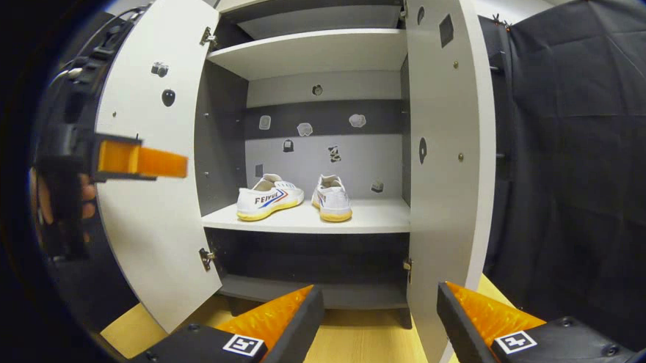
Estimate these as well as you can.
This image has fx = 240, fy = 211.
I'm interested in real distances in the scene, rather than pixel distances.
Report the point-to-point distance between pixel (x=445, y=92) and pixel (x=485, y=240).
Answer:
16.5 cm
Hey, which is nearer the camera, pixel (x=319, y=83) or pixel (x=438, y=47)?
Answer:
pixel (x=438, y=47)
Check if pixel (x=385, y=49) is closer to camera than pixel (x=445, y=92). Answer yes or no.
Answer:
no
